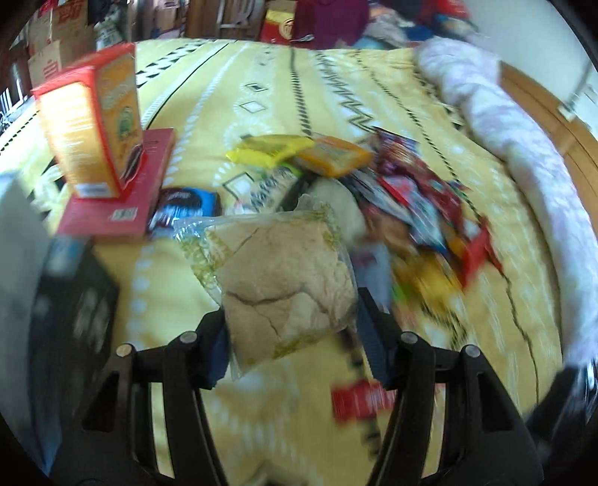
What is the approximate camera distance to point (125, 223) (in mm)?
169

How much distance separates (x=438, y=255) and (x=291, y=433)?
0.23m

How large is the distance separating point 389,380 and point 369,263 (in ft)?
0.40

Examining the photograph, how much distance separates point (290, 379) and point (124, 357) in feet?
0.42

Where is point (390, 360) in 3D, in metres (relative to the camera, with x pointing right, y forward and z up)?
(0.033, 0.067, -0.042)

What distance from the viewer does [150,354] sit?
6.5 centimetres

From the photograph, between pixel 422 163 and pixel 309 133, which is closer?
pixel 422 163

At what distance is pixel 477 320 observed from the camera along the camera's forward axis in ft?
0.71

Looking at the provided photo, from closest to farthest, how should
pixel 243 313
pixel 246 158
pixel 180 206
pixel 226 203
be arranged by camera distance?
pixel 243 313, pixel 180 206, pixel 226 203, pixel 246 158

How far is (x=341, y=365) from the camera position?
0.17 metres

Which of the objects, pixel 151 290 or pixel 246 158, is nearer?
pixel 151 290

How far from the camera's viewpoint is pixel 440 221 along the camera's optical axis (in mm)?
254

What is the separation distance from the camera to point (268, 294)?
0.310 ft

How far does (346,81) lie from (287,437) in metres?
0.80

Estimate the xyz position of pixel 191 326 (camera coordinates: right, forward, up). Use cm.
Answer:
(-7.8, 15.4, -6.6)

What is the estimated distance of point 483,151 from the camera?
482 millimetres

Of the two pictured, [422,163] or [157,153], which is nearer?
[157,153]

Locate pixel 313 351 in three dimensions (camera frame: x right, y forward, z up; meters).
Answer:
(0.015, 0.168, -0.089)

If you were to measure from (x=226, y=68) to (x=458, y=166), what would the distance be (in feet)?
2.03

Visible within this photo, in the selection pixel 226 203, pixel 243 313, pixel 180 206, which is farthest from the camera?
pixel 226 203

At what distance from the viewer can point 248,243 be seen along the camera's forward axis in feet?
0.33

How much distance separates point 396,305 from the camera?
199 millimetres

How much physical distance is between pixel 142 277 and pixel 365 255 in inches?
7.37
